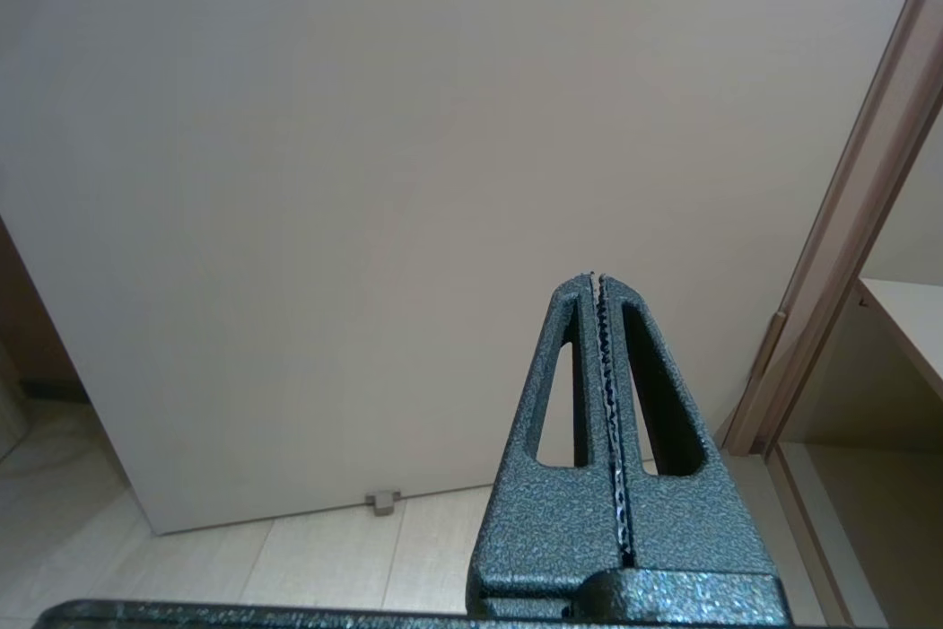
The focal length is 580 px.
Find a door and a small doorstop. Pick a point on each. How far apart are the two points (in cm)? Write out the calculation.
Door: at (321, 223), depth ≈ 59.7 cm
Small doorstop: at (381, 502), depth ≈ 84.0 cm
Offset across the image ≈ 36.5 cm
Depth offset = 84.0 - 59.7 = 24.3 cm
Distance = sqrt(offset across the image^2 + depth offset^2) = sqrt(36.5^2 + 24.3^2) = 43.8 cm
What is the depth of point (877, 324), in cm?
80.6
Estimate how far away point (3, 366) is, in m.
0.878
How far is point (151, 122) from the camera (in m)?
0.500
